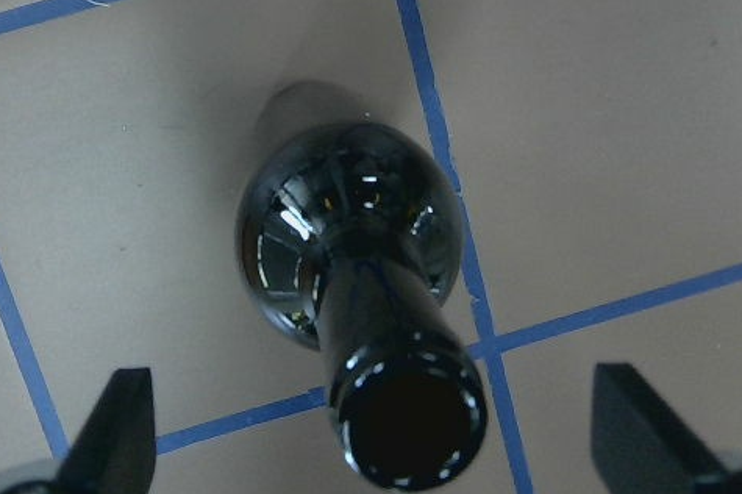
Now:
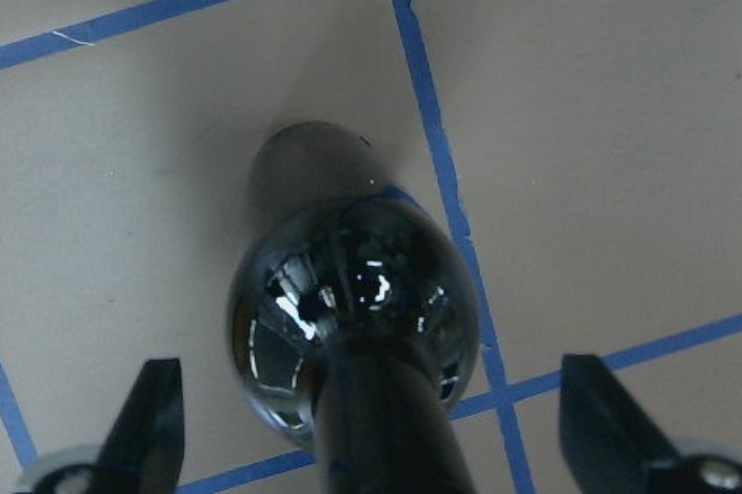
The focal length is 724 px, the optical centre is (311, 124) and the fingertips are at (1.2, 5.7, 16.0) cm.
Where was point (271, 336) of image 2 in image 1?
[276, 247]
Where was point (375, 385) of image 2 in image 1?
[368, 268]
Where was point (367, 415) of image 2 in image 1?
[361, 293]
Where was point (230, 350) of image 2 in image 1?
[241, 269]
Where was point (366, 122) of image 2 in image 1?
[364, 83]
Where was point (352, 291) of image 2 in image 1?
[348, 203]
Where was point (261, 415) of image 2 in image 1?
[273, 321]
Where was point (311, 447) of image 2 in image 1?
[316, 338]
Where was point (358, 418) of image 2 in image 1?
[353, 296]
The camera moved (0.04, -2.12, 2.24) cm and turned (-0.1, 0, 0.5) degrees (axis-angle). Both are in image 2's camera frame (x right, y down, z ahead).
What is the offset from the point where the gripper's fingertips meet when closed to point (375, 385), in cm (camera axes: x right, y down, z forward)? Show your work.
In image 1: (368, 268)
Lens distortion: small
Without the rotation = (368, 268) rotated by (0.1, 0, -0.5) degrees = (369, 266)
Shift in y = 266 - 385 = -119 px
Pixels from centre = 266 - 124 = 142 px
Depth = (focal length * move down - pixels from centre * move ahead) / shift = (724 * (-2.12) - 142 * 2.24) / (-119) = (-1534.88 - 318.08) / (-119) = -1852.96 / (-119) = 15.6 cm
Right of the camera = (x - centre x) * depth / focal length = (375 - 311) * 15.6 / 724 = 1.4 cm
Down from the camera = (y - centre y) * depth / focal length = (385 - 124) * 15.6 / 724 = 5.6 cm
From the fingertips = (right, down, depth) - fingertips = (1.4, 5.6, 15.6) - (1.2, 5.7, 16.0) = (0.2, -0.1, -0.4) cm
Would the fingertips close on that exact spot? yes
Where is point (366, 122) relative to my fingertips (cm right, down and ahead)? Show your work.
In image 1: (364, 83)
Lens distortion: small
Without the rotation = (364, 83) rotated by (0.1, 0, -0.5) degrees = (364, 81)
Shift in y = 81 - 122 = -41 px
Pixels from centre = 81 - 124 = -43 px
Depth = (focal length * move down - pixels from centre * move ahead) / shift = (724 * (-2.12) - (-43) * 2.24) / (-41) = (-1534.88 - (-96.32)) / (-41) = -1438.56 / (-41) = 35.1 cm
Right of the camera = (x - centre x) * depth / focal length = (366 - 311) * 35.1 / 724 = 2.7 cm
Down from the camera = (y - centre y) * depth / focal length = (122 - 124) * 35.1 / 724 = -0.1 cm
From the fingertips = (right, down, depth) - fingertips = (2.7, -0.1, 35.1) - (1.2, 5.7, 16.0) = (1.5, -5.8, 19.1) cm
Would the fingertips close on that exact spot? no
